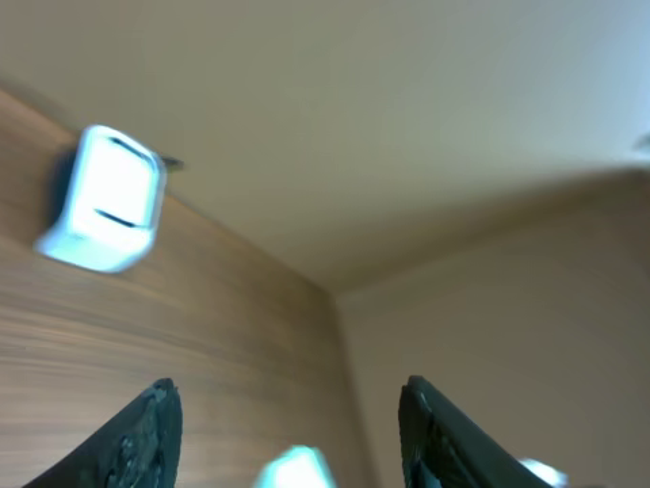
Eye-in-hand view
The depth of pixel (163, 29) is 42.0 centimeters.
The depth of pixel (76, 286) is 42.1 centimeters.
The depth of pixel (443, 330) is 102.8 centimeters.
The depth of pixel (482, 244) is 106.1 centimeters.
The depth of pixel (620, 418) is 85.3 centimeters.
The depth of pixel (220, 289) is 66.5 centimeters.
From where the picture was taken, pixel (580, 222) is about 99.5 centimeters away.
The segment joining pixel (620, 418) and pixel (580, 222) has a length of 39.7 centimeters.
